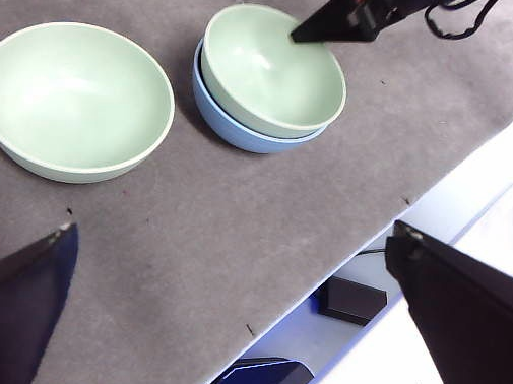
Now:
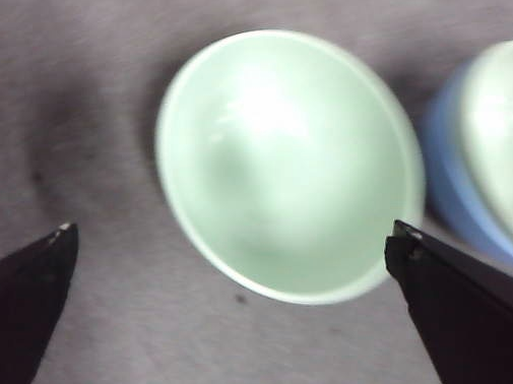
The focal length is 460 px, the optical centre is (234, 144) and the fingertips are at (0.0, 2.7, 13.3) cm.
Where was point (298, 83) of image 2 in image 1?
[85, 59]
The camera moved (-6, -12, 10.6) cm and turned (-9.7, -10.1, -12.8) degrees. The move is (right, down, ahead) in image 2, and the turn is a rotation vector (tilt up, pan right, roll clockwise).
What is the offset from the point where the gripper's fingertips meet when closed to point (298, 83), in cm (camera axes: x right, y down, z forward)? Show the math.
In image 1: (85, 59)
Lens distortion: small
With the camera's turn undone = (85, 59) rotated by (9.7, 10.1, 12.8) degrees = (196, -43)
Parallax in y = -43 - 83 = -126 px
Pixels from centre = -43 - 144 = -187 px
Depth = (focal length × move down - pixels from centre × move ahead) / parallax = (460 × (-12) - (-187) × 10.6) / (-126) = (-5520 - (-1982.2)) / (-126) = -3537.8 / (-126) = 28.1 cm
Right of the camera = (x - centre x) × depth / focal length = (298 - 234) × 28.1 / 460 = 3.9 cm
Down from the camera = (y - centre y) × depth / focal length = (83 - 144) × 28.1 / 460 = -3.7 cm
Offset = (right, down, depth) - fingertips = (3.9, -3.7, 28.1) - (0.0, 2.7, 13.3) = (3.9, -6.4, 14.8) cm
Between the fingers? no
